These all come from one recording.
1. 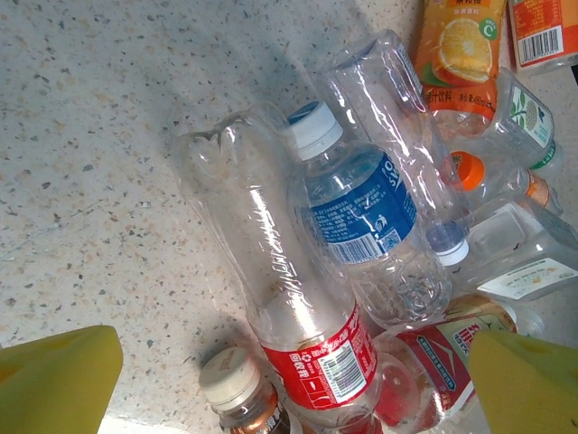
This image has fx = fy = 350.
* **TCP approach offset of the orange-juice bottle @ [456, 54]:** 20.1 centimeters
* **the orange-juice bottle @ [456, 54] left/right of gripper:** Right
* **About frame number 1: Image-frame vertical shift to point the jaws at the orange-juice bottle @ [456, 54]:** Up
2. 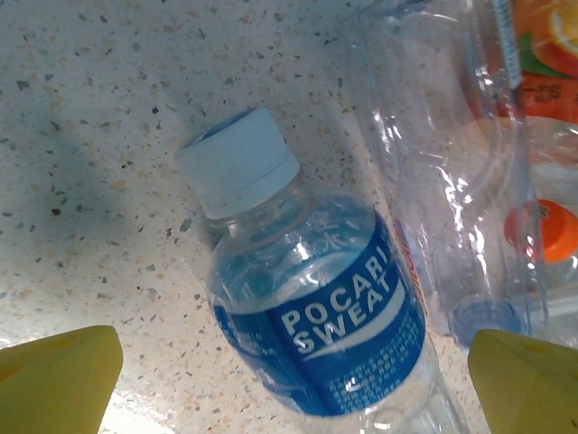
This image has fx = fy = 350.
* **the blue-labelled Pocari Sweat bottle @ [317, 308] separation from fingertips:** 1.3 centimeters
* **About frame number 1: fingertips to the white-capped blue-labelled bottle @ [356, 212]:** 10.9 centimeters
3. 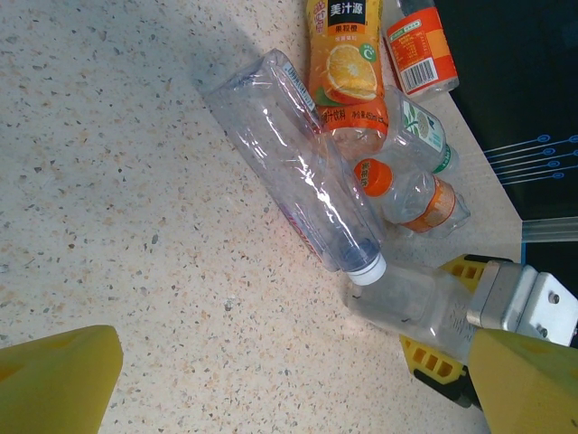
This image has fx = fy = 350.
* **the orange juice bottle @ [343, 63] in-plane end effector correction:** Right: 3.5 centimeters, then up: 5.6 centimeters
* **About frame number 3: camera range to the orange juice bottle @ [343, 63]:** 25.6 centimeters
